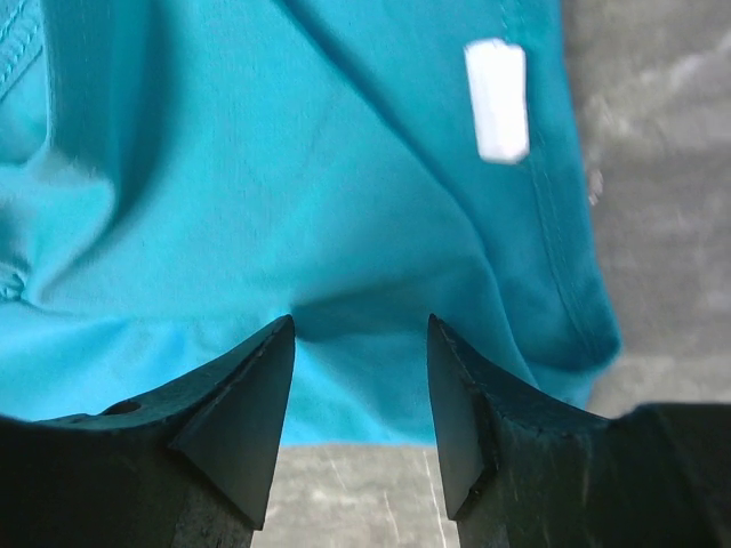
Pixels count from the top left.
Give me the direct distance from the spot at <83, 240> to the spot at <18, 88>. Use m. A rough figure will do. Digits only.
0.05

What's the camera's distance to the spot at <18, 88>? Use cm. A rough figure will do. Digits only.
14

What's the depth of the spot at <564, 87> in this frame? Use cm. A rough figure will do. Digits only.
11

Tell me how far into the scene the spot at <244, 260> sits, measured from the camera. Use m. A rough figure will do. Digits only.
0.15

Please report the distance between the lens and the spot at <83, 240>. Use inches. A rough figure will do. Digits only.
6

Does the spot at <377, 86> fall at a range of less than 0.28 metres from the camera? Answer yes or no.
Yes

